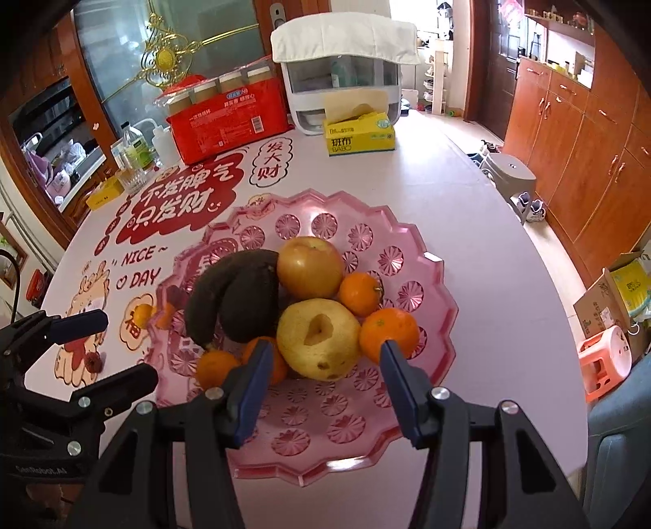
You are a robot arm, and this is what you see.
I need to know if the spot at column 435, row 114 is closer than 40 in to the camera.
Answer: no
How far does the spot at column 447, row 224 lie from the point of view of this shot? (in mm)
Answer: 312 mm
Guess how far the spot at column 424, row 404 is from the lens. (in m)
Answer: 0.071 m
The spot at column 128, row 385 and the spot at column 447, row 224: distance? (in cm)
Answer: 37.5 cm
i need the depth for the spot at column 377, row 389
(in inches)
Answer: 7.0 in
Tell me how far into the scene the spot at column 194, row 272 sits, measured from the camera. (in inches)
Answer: 9.6 in
